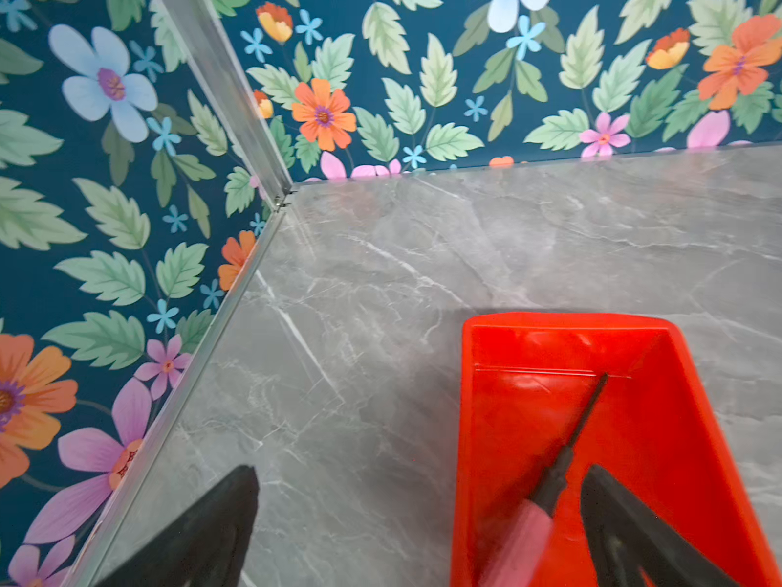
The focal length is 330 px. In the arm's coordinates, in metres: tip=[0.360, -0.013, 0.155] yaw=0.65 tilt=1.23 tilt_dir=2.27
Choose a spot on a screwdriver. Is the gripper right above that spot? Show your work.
Screwdriver: at (555, 483)
Where the gripper would land: (446, 538)
Gap right in the image: about 0.063 m
Gap up in the image: about 0.029 m
Image right, in the arm's axes = (cos(yaw), sin(yaw)) = (cos(0.65), sin(0.65)) = (0.796, 0.605)
Image up, in the arm's axes = (-sin(yaw), cos(yaw)) = (-0.605, 0.796)
Move = gap right * image right + gap up * image up = 0.063 * (0.796, 0.605) + 0.029 * (-0.605, 0.796) = (0.033, 0.061) m
Goal = tip + move = (0.360, -0.013) + (0.033, 0.061) = (0.393, 0.048) m
Length of the move = sqrt(0.033^2 + 0.061^2) = 0.069 m
Lined up (within 0.02 m)? 0.069 >= 0.02, so no
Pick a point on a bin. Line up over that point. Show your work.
Bin: at (682, 431)
Where the gripper would land: (446, 538)
Gap right in the image: about 0.132 m
Gap up in the image: about 0.044 m
Image right, in the arm's axes = (cos(yaw), sin(yaw)) = (cos(0.65), sin(0.65)) = (0.796, 0.605)
Image up, in the arm's axes = (-sin(yaw), cos(yaw)) = (-0.605, 0.796)
Move = gap right * image right + gap up * image up = 0.132 * (0.796, 0.605) + 0.044 * (-0.605, 0.796) = (0.078, 0.115) m
Goal = tip + move = (0.360, -0.013) + (0.078, 0.115) = (0.438, 0.102) m
Length of the move = sqrt(0.078^2 + 0.115^2) = 0.139 m
Lined up before the move (within 0.02 m)? 0.139 >= 0.02, so no
